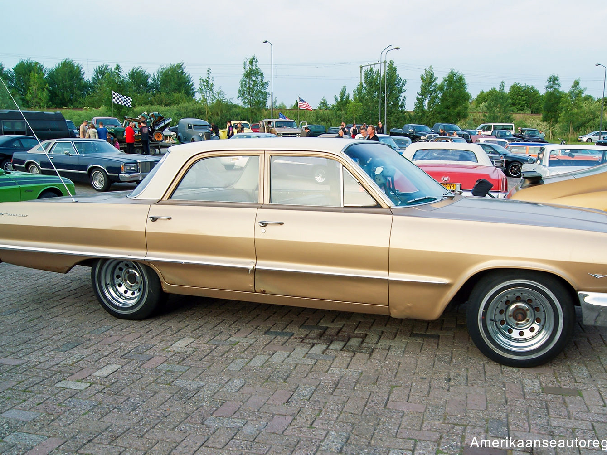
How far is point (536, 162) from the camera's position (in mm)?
13323

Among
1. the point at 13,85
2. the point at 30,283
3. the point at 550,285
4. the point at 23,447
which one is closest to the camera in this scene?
the point at 23,447

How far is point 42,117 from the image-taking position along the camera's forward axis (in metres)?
20.3

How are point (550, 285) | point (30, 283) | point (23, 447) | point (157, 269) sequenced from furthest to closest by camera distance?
point (30, 283) → point (157, 269) → point (550, 285) → point (23, 447)

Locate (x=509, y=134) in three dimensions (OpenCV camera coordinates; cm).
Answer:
(1517, -681, 3735)

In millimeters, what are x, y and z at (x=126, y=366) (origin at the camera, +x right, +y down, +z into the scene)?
(-1274, 1000, 3731)

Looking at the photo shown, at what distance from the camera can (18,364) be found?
12.5ft

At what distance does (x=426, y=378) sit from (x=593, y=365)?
4.04 feet

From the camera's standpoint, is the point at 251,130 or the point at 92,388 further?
the point at 251,130

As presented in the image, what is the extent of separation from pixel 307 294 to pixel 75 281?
3.33 m

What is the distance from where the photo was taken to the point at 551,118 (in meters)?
58.0

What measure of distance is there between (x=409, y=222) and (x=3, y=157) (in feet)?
52.9

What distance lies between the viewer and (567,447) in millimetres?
2641

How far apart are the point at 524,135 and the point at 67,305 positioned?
39279 millimetres

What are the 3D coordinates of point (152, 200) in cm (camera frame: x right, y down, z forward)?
(-130, -23, 446)

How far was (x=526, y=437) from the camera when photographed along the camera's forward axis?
9.00ft

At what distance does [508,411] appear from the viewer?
301 cm

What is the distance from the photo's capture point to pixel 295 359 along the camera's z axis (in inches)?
149

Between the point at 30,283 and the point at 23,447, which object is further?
the point at 30,283

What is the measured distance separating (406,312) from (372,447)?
1.23 metres

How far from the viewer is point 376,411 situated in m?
3.04

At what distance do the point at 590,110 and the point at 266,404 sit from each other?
6345 cm
